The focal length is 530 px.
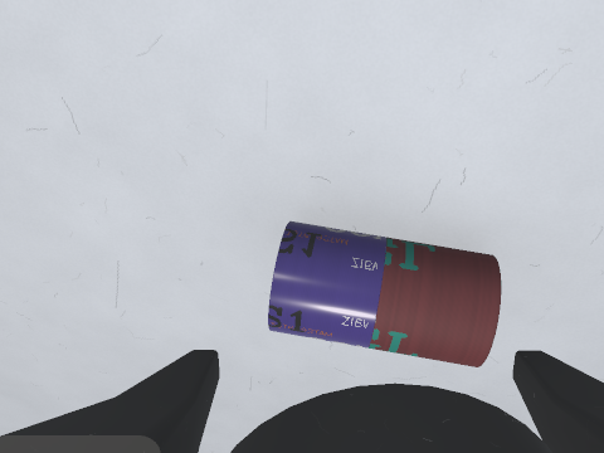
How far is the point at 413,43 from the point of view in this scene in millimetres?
120

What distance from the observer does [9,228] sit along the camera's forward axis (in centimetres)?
19.3

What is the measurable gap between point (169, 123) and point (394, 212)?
0.225ft

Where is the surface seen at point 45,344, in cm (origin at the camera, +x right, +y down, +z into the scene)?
(-11.6, 5.3, 24.6)

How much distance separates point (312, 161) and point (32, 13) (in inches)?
3.09

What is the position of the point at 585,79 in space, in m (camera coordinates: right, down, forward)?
(0.065, -0.034, 0.117)

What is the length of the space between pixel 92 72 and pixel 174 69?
0.023 metres

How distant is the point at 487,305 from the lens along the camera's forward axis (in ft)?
0.446

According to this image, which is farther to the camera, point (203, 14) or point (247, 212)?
point (247, 212)

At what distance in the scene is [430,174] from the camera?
143 mm

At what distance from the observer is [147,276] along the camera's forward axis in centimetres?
19.8

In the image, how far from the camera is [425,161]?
14.0 cm

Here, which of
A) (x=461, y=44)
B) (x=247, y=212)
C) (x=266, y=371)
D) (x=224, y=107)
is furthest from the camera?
(x=266, y=371)

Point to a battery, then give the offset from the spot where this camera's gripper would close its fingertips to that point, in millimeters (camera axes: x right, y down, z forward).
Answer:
[385,293], offset (5, -19, -3)

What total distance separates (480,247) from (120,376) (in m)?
0.182

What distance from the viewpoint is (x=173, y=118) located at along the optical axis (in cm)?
14.7

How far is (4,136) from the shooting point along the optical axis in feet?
0.537
